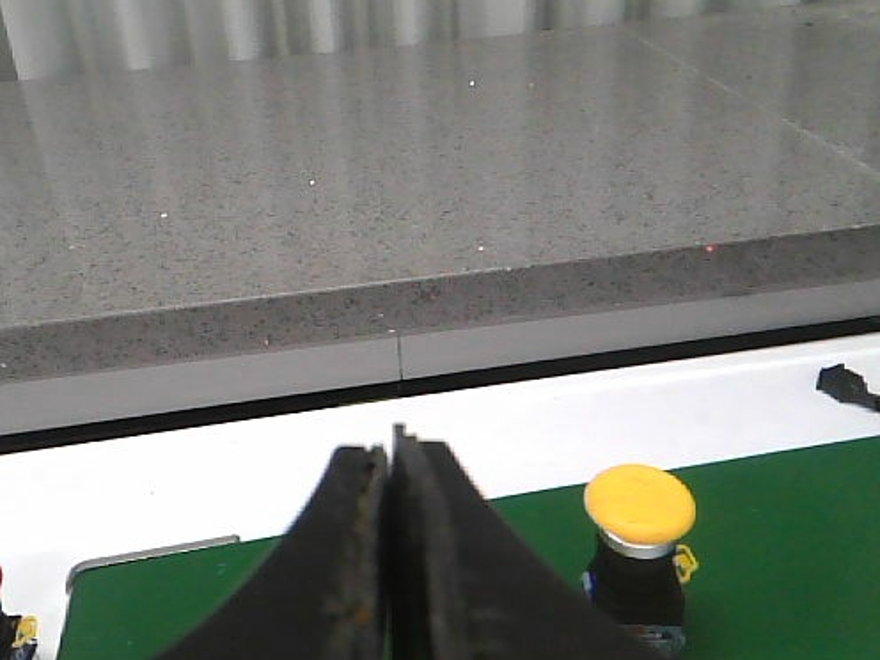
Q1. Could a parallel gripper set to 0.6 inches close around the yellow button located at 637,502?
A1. No.

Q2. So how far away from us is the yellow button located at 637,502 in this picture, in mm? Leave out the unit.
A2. 316

